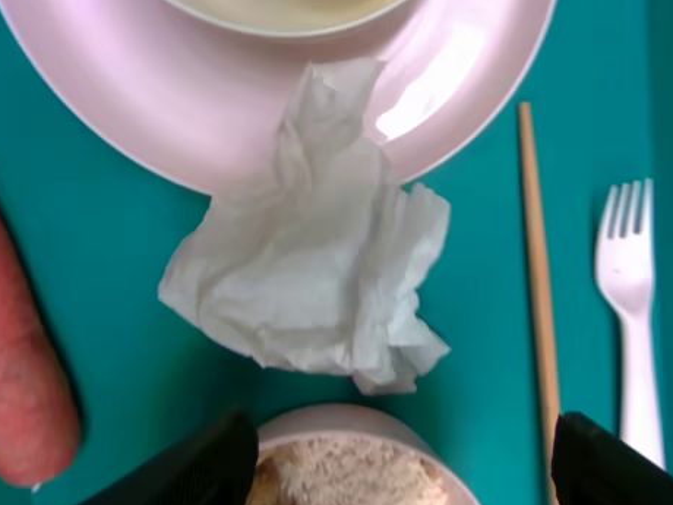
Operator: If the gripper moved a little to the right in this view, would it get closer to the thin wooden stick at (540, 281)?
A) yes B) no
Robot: A)
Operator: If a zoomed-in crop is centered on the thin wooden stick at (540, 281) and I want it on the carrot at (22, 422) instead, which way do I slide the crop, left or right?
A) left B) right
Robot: A)
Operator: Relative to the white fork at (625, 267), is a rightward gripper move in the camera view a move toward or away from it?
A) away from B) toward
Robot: B)
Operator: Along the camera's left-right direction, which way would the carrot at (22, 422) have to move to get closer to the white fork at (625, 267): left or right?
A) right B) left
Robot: A)
